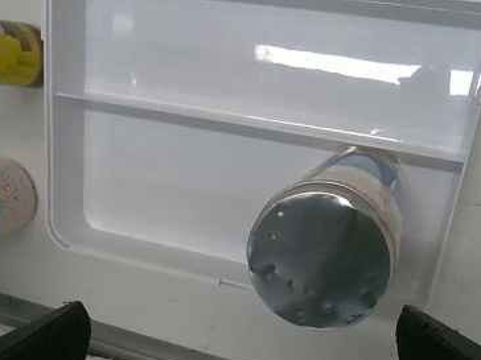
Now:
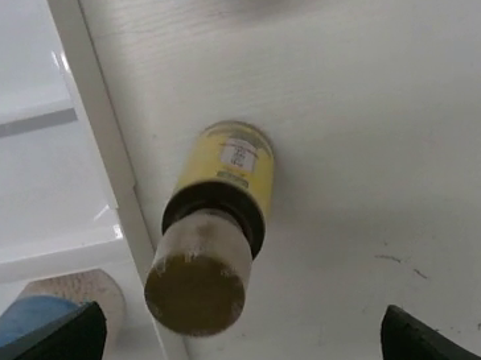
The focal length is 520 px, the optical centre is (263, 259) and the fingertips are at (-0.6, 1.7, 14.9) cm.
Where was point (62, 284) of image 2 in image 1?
[382, 153]
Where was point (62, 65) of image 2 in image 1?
out of view
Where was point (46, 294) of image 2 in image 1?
[369, 155]
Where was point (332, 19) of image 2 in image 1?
out of view
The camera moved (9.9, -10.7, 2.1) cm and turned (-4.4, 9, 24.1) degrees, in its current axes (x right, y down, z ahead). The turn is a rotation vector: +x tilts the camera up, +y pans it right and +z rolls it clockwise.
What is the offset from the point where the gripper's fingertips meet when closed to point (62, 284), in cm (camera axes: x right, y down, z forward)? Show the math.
Match in image 1: (382, 153)
Lens distortion: small
Without the rotation = (382, 153) rotated by (4.4, -9, -24.1) degrees = (241, 91)
Parallax in y = 91 - 284 = -193 px
Pixels from centre = 91 - 259 = -168 px
Depth = (focal length · move down - pixels from centre · move ahead) / parallax = (520 · (-10.7) - (-168) · 2.1) / (-193) = (-5564 - (-352.8)) / (-193) = -5211.2 / (-193) = 27.0 cm
Right of the camera = (x - centre x) · depth / focal length = (62 - 263) · 27.0 / 520 = -10.4 cm
Down from the camera = (y - centre y) · depth / focal length = (284 - 259) · 27.0 / 520 = 1.3 cm
Offset = (right, down, depth) - fingertips = (-10.4, 1.3, 27.0) - (-0.6, 1.7, 14.9) = (-9.8, -0.4, 12.1) cm
Would the fingertips close on that exact spot? no
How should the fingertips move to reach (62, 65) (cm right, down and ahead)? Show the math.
Match in image 1: out of view, so can't triangulate
Estimated depth ≈ 22.0 cm
Right of the camera = (x - centre x) · depth / focal length = (62 - 263) · 22.0 / 520 = -8.5 cm
Down from the camera = (y - centre y) · depth / focal length = (65 - 259) · 22.0 / 520 = -8.2 cm
Offset = (right, down, depth) - fingertips = (-8.5, -8.2, 22.0) - (-0.6, 1.7, 14.9) = (-7.9, -9.9, 7.1) cm
Would the fingertips close on that exact spot? no
